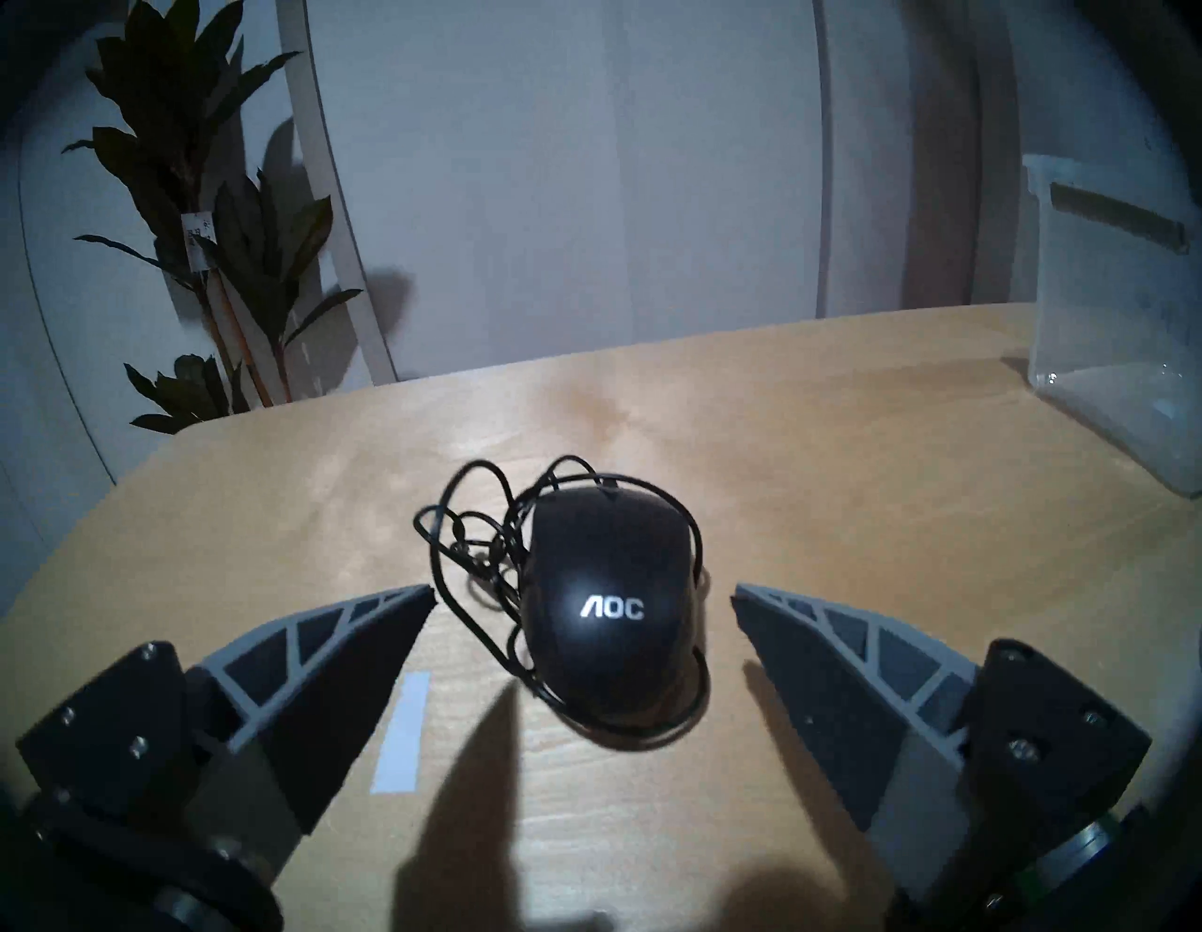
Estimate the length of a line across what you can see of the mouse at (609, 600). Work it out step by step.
Actual size ≈ 5.1 cm
Edges: (519, 604), (694, 598)
Size in pixels = √((694 - 519)² + (604 - 598)²) = 175 px
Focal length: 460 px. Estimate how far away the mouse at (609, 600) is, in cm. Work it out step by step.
Depth = focal length · actual size / size in pixels = 460 · 5.1 / 175 = 13.4 cm
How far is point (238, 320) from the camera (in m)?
1.03
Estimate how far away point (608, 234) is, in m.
1.28
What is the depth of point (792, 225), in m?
1.16
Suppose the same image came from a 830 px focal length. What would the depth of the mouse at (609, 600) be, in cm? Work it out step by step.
Depth = focal length · actual size / size in pixels = 830 · 5.1 / 175 = 24.2 cm
